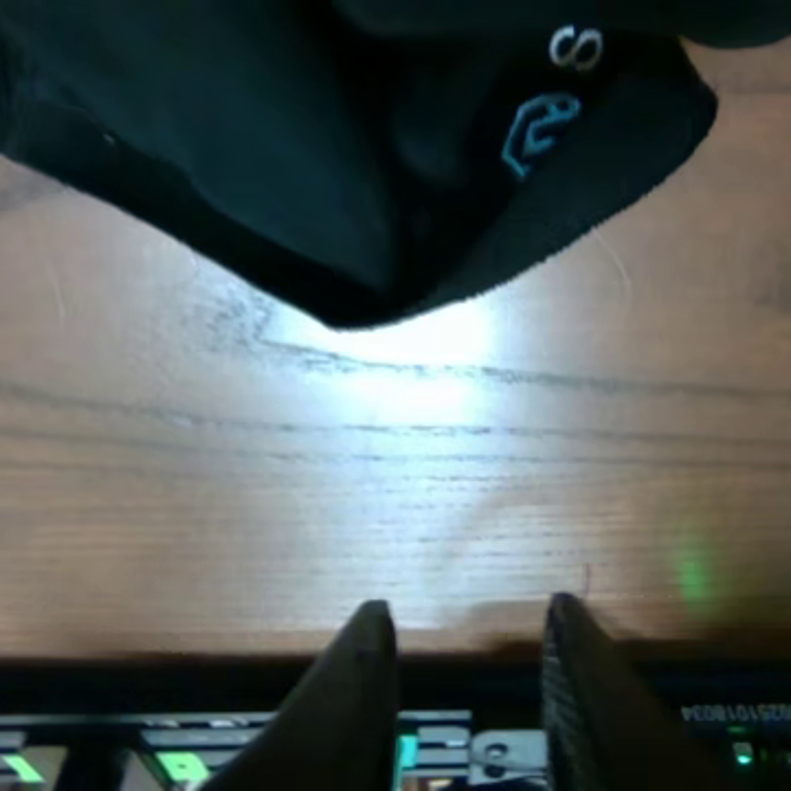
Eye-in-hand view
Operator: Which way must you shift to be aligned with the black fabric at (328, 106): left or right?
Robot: left
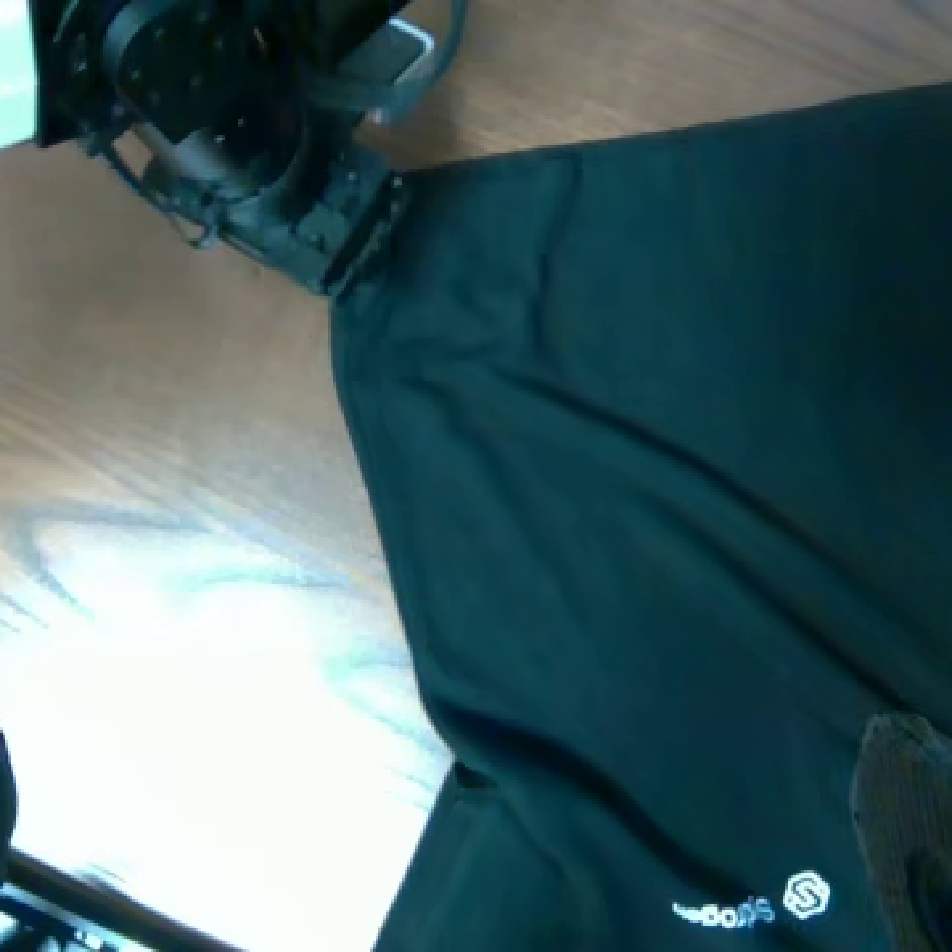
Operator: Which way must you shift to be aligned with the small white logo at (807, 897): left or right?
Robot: right
